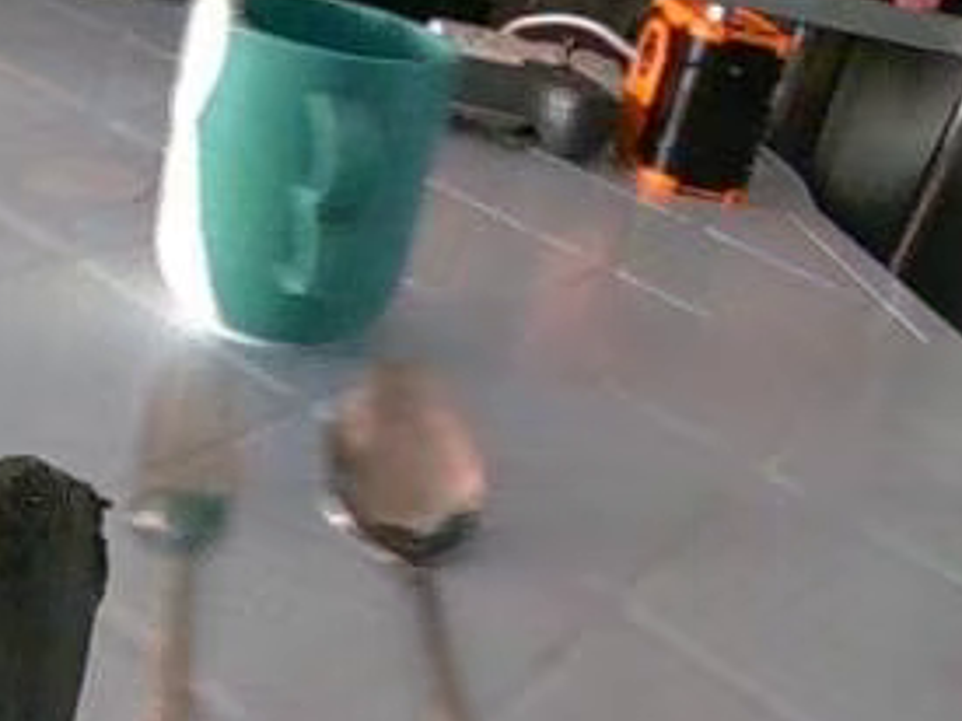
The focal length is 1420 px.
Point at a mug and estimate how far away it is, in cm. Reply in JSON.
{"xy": [309, 96], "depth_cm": 37.9}
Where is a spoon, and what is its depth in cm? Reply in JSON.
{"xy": [407, 488], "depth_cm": 34.2}
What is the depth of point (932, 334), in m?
0.61
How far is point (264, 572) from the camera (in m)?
0.32
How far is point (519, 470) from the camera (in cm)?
39.6
